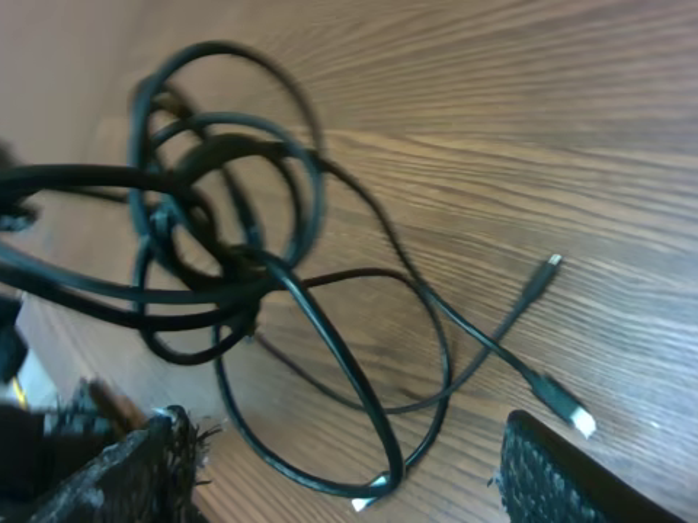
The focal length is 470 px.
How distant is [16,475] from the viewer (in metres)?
0.386

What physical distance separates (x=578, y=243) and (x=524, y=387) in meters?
0.090

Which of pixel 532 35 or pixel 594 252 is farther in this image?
pixel 532 35

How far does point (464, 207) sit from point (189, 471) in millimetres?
279

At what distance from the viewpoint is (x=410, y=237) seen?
0.355 meters

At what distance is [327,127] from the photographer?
1.496 feet

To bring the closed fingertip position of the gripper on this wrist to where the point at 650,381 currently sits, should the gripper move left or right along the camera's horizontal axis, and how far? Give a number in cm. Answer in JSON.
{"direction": "right", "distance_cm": 15.1}

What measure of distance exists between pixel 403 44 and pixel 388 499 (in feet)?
1.210

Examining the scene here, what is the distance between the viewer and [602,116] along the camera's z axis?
287 mm

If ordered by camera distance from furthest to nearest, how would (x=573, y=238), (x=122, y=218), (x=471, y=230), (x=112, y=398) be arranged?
(x=122, y=218) > (x=112, y=398) > (x=471, y=230) > (x=573, y=238)

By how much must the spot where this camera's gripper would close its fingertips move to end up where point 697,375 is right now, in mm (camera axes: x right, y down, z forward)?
(166, 20, 128)

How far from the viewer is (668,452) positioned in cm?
22.2

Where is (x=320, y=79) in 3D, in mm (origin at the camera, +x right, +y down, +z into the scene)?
(-29, -188, 485)

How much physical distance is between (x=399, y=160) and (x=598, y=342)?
0.204 metres

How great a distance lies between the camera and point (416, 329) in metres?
0.329

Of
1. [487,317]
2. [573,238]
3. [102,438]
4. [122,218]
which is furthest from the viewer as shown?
[122,218]

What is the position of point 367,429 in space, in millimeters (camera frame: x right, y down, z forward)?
(13, 118, 331)

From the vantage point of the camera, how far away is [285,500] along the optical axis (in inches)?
14.16

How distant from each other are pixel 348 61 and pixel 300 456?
1.192 feet

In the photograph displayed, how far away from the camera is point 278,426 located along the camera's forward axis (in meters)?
0.386

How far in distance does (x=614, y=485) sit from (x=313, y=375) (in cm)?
32.6

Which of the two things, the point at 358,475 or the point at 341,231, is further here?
the point at 341,231

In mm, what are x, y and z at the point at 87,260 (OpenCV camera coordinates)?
(-407, -1, 739)

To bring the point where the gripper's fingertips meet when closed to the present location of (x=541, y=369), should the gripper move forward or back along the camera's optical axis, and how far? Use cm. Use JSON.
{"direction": "forward", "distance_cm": 17.4}

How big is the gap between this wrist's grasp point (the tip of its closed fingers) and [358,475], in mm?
257

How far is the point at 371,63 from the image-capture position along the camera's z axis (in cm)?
44.2
